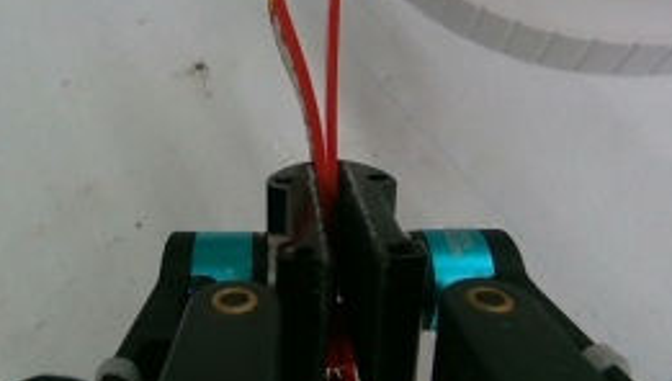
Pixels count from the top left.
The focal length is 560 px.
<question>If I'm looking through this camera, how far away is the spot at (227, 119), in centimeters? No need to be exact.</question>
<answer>16</answer>
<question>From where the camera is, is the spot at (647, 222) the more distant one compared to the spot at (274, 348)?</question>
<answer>yes</answer>
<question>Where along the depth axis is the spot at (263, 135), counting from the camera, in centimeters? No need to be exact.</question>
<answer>16</answer>
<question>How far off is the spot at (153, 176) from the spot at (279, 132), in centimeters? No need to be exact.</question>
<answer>4</answer>
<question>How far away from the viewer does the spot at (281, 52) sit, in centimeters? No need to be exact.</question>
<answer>16</answer>
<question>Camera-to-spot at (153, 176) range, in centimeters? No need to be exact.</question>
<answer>16</answer>
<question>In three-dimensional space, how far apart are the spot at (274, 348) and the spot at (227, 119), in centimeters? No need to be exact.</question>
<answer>11</answer>
